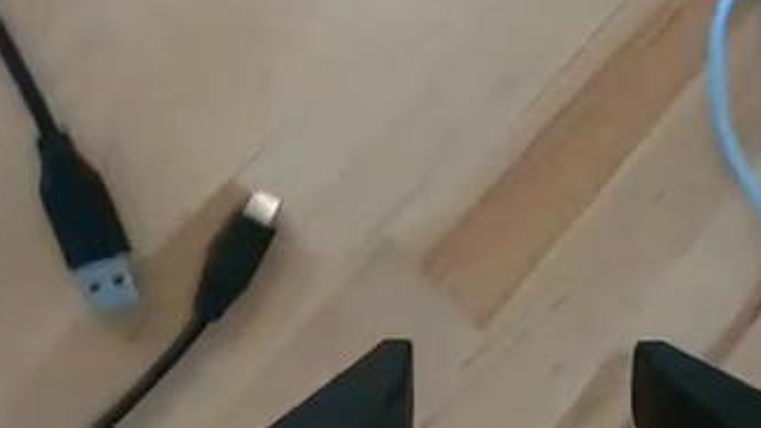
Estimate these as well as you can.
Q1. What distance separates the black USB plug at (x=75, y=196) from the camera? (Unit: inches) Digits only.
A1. 7.1

